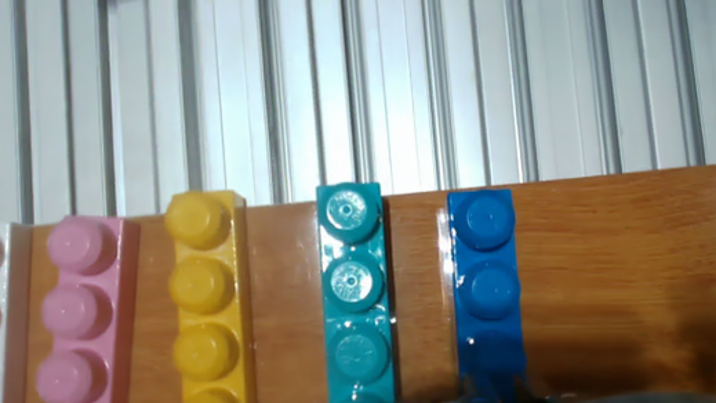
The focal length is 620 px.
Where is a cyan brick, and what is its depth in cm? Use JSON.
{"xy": [356, 304], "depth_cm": 27.6}
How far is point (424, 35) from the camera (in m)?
0.345
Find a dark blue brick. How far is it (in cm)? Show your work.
Pixel: (484, 298)
Endpoints: (455, 301), (520, 297)
Apparent span = sqrt((520 - 455)**2 + (301 - 297)**2) = 65 px
Real span ~ 3.1 cm
Distance = focal length * real span / apparent span = 620 * 3.1 / 65 = 29.6 cm
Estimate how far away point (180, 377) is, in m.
0.327
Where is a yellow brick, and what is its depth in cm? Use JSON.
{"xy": [204, 325], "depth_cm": 29.6}
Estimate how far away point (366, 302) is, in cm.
27.7
